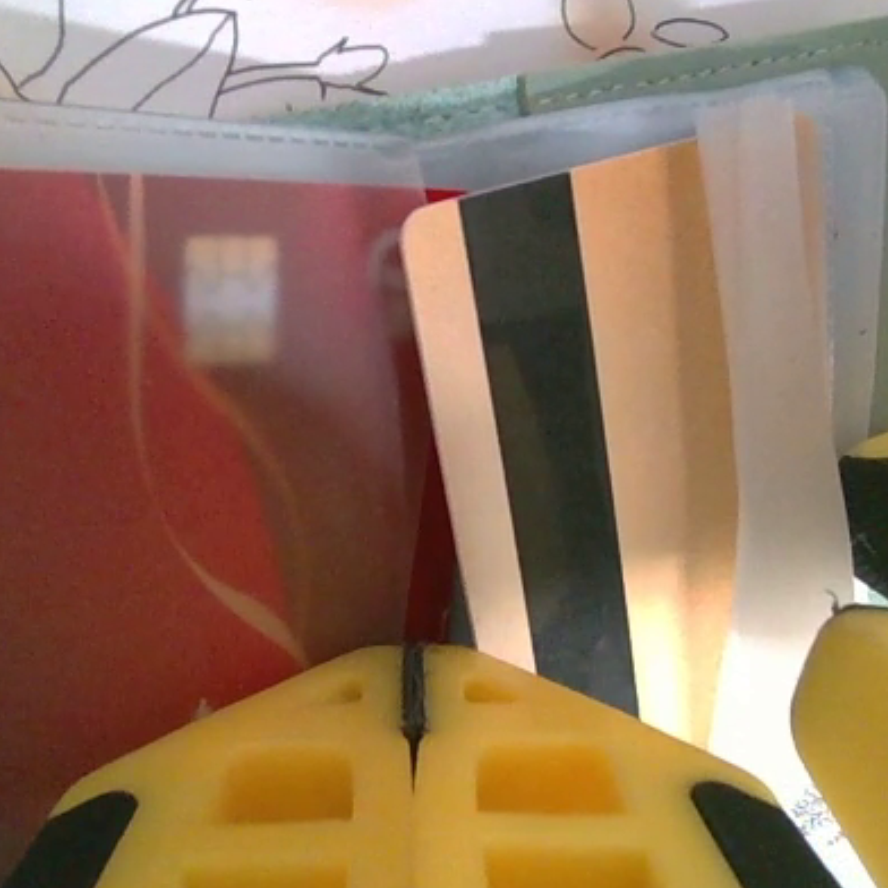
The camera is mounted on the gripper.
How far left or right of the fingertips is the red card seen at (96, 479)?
left 1.0 in
